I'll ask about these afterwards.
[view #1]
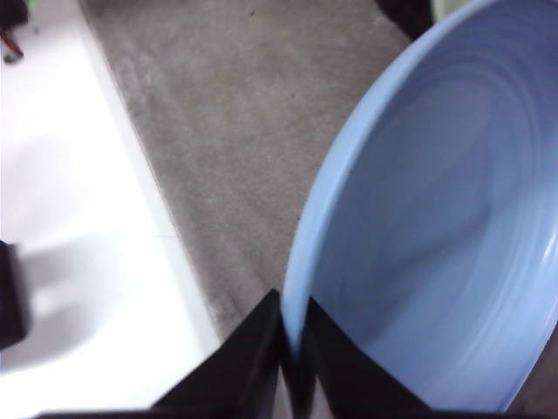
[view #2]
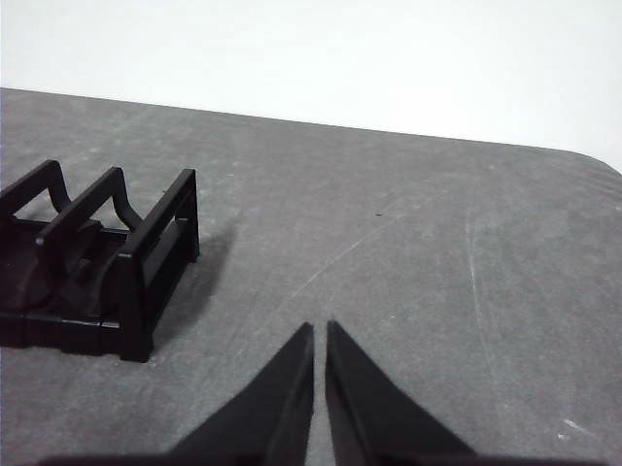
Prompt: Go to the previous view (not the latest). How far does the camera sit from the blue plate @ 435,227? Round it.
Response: 15 centimetres

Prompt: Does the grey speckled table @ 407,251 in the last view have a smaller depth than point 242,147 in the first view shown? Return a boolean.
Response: false

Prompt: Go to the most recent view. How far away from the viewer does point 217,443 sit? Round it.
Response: 7 centimetres

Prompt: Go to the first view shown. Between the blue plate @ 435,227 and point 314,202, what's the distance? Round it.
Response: 8 centimetres

